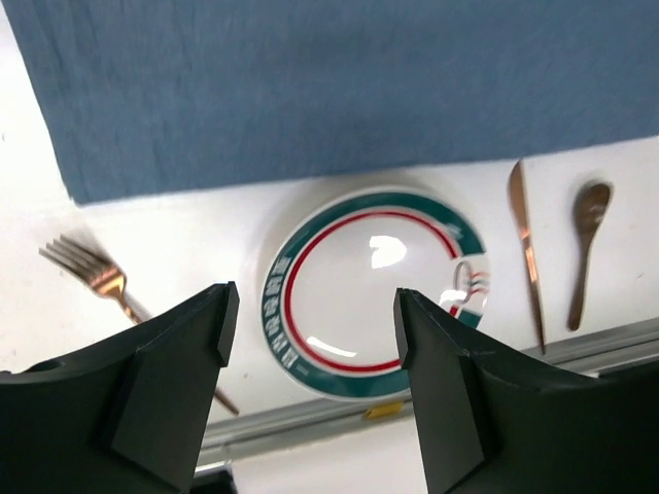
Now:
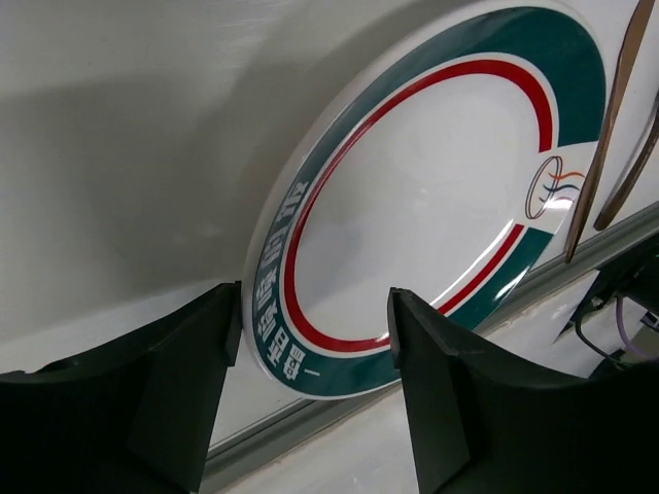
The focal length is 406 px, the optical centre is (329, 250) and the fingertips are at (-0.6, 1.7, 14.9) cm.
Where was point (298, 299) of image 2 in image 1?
[295, 320]
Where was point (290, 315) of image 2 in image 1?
[289, 327]
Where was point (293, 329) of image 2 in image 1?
[291, 337]
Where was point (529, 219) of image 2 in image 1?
[461, 303]
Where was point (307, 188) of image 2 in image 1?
[291, 261]
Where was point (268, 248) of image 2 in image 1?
[269, 284]
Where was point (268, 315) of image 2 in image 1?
[273, 322]
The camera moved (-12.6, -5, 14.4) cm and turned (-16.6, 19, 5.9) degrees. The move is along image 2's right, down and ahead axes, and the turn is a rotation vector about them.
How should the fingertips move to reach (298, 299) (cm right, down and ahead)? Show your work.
Same point in image 1: (295, 320)
Lens distortion: small
Without the rotation = (295, 320) rotated by (16.6, -19, -5.9) degrees = (152, 212)
Parallax in x = 152 − 298 = -146 px
Pixels from centre = 152 − 329 = -177 px
Depth = (focal length × move right − pixels from centre × move ahead) / parallax = (406 × (-12.6) − (-177) × 14.4) / (-146) = (-5115.6 − (-2548.8)) / (-146) = -2566.8 / (-146) = 17.6 cm
Right of the camera = (x − centre x) × depth / focal length = (298 − 329) × 17.6 / 406 = -1.3 cm
Down from the camera = (y − centre y) × depth / focal length = (299 − 250) × 17.6 / 406 = 2.1 cm
Offset = (right, down, depth) − fingertips = (-1.3, 2.1, 17.6) − (-0.6, 1.7, 14.9) = (-0.7, 0.4, 2.7) cm
Between the fingers? no
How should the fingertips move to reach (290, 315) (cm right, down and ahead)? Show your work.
Same point in image 1: (289, 327)
Lens distortion: small
Without the rotation = (289, 327) rotated by (16.6, -19, -5.9) degrees = (147, 220)
Parallax in x = 147 − 290 = -143 px
Pixels from centre = 147 − 329 = -182 px
Depth = (focal length × move right − pixels from centre × move ahead) / parallax = (406 × (-12.6) − (-182) × 14.4) / (-143) = (-5115.6 − (-2620.8)) / (-143) = -2494.8 / (-143) = 17.4 cm
Right of the camera = (x − centre x) × depth / focal length = (290 − 329) × 17.4 / 406 = -1.7 cm
Down from the camera = (y − centre y) × depth / focal length = (315 − 250) × 17.4 / 406 = 2.8 cm
Offset = (right, down, depth) − fingertips = (-1.7, 2.8, 17.4) − (-0.6, 1.7, 14.9) = (-1.1, 1.1, 2.5) cm
Between the fingers? no
